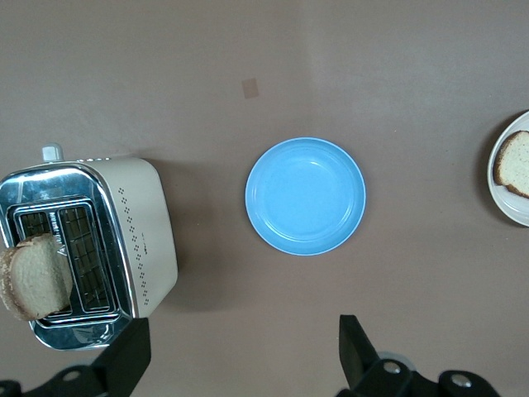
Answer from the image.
Q: Before the grasp: does the blue plate at [306, 186] fit within a 0.1 meters grip aperture?
A: No
Q: Please estimate how far the slice at [35, 275] lies from the blue plate at [306, 186]. Measure in meters. Digits only.
A: 0.399
Q: I'm trying to tell which is farther from the camera, the slice at [35, 275] or the blue plate at [306, 186].
A: blue plate
